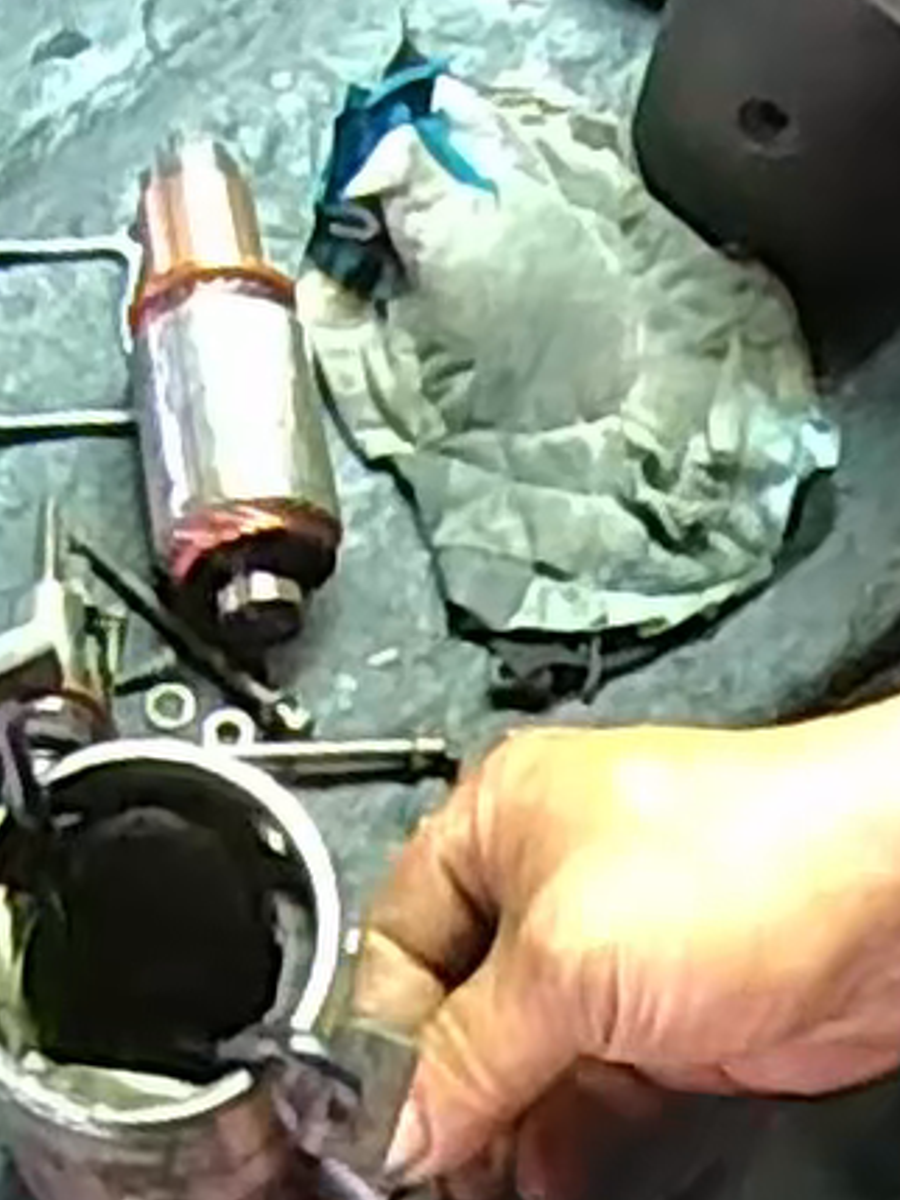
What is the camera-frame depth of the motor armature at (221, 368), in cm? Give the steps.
Edges: (195, 141), (259, 659)
True size parallel to the image plane ≈ 14.6 cm
Apparent size = √((259 − 195)² + (659 − 141)²) = 522 px
Focal length ≈ 1980 px
Depth = focal length × true size / apparent size = 1980 × 14.6 / 522 = 55.4 cm
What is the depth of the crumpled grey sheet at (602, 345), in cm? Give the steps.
Edges: (401, 46), (742, 604)
True size parallel to the image plane ≈ 18.6 cm
Apparent size = √((742 − 401)² + (604 − 46)²) = 654 px
Depth = focal length × true size / apparent size = 1980 × 18.6 / 654 = 56.3 cm
